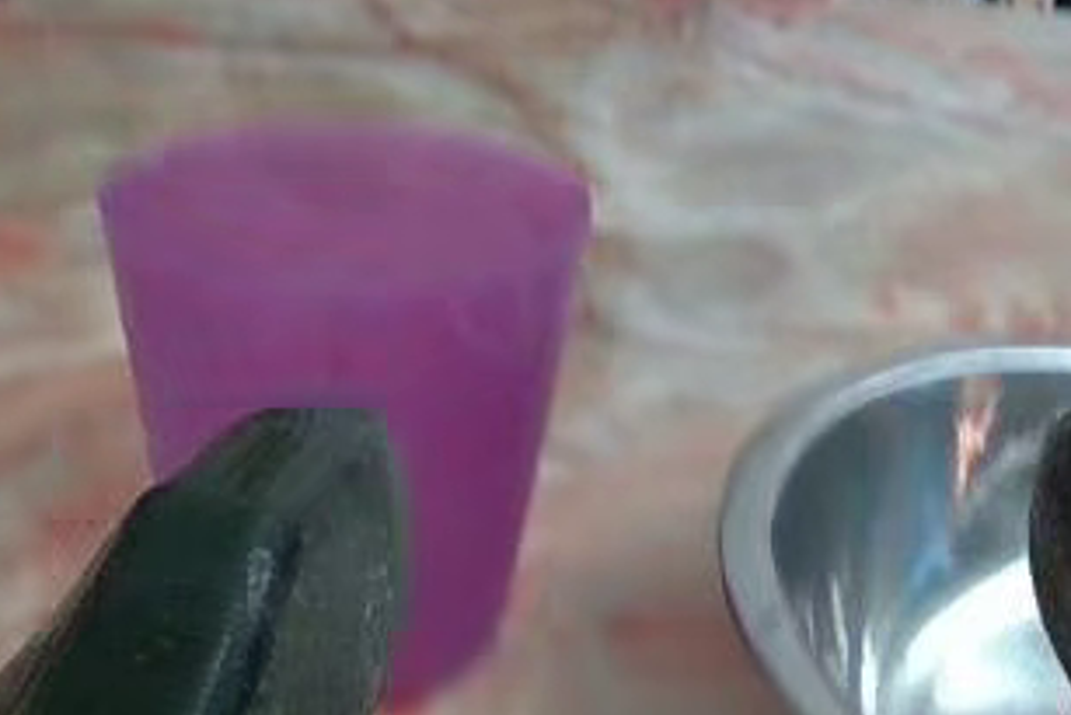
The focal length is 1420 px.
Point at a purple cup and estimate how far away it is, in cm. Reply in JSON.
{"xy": [340, 371], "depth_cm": 20.1}
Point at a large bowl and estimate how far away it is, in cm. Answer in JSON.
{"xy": [978, 685], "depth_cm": 25.3}
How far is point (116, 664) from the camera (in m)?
0.066
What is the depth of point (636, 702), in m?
0.248
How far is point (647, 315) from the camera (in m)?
0.407
